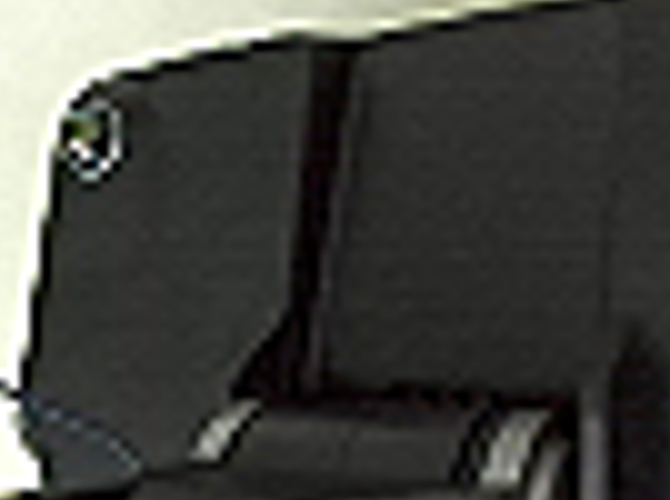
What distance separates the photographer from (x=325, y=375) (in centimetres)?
55.4

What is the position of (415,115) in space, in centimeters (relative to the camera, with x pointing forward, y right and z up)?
(57.8, 5.1, 8.5)

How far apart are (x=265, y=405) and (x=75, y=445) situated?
21.4 cm

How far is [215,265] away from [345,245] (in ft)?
0.28

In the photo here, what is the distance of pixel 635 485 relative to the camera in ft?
1.34

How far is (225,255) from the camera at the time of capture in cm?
57.7

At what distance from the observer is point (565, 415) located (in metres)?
0.40

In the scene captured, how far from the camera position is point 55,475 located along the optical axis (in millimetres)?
615

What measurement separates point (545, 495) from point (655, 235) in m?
0.14

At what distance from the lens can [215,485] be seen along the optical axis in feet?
1.15

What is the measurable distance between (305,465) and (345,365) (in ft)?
0.49

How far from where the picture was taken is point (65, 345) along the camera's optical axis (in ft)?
2.09

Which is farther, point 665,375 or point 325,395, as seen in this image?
point 325,395

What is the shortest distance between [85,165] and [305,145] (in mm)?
179

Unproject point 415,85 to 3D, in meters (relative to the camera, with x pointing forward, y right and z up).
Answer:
(0.586, 0.052, 0.105)

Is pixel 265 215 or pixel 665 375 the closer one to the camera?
pixel 665 375

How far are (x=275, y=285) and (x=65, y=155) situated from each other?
0.22 m

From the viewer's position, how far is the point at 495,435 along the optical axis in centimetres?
39.0

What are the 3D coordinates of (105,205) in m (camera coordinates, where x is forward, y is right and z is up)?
(0.643, -0.161, 0.031)

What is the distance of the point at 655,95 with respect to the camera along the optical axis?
1.452ft
